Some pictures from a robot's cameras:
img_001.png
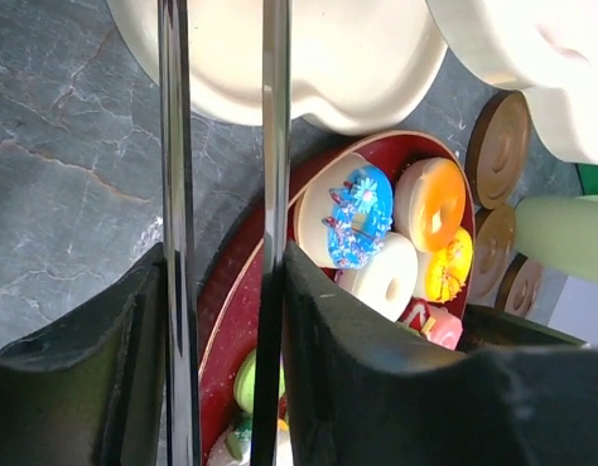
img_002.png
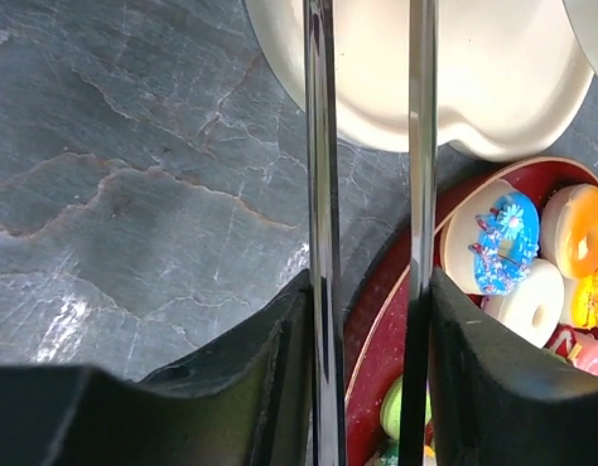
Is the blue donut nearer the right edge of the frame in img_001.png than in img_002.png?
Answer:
no
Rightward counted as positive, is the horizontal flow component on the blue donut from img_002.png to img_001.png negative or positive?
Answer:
negative
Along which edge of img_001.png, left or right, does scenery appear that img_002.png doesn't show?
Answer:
right
